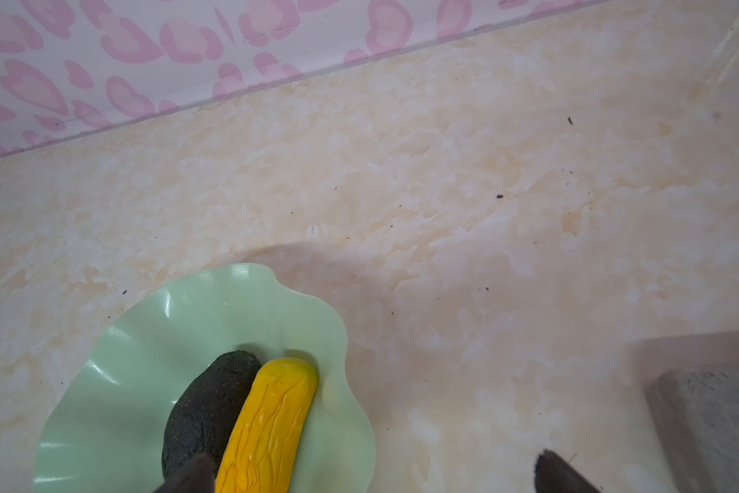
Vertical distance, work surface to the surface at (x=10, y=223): 0 millimeters
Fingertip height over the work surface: 145 millimeters
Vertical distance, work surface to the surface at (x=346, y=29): 18 millimeters
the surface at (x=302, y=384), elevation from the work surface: 31 millimeters
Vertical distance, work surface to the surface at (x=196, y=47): 44 millimeters
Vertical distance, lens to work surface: 248 millimeters
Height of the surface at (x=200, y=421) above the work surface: 47 millimeters
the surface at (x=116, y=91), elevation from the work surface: 23 millimeters
